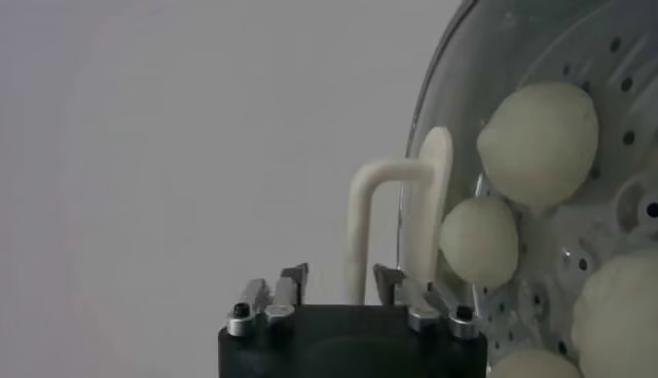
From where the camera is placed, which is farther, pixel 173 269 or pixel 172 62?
pixel 173 269

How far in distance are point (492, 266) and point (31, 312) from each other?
0.668 meters

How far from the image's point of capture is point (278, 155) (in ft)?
1.641

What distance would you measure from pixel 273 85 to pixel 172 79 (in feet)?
0.490

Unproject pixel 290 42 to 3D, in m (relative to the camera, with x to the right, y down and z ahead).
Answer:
(-0.057, -0.210, 0.478)

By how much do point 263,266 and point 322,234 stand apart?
0.108 metres

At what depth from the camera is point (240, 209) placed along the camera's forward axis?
1.708 ft

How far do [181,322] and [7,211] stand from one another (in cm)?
30.9

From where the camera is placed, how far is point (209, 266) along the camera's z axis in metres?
0.533

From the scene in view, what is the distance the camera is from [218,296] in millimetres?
544

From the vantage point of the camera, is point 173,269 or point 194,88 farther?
point 173,269

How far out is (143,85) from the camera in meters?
0.488

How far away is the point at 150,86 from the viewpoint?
48.8cm

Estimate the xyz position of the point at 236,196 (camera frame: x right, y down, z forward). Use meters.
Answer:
(-0.143, 0.009, 0.515)

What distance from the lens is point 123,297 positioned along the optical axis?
1.749 ft

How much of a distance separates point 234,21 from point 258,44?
46 millimetres

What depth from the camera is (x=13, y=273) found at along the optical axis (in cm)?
51.9

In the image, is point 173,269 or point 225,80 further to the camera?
point 173,269

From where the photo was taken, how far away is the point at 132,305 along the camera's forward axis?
0.535m

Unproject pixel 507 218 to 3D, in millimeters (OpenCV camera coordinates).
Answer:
(149, 23, 285)

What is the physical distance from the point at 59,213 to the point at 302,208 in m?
0.372
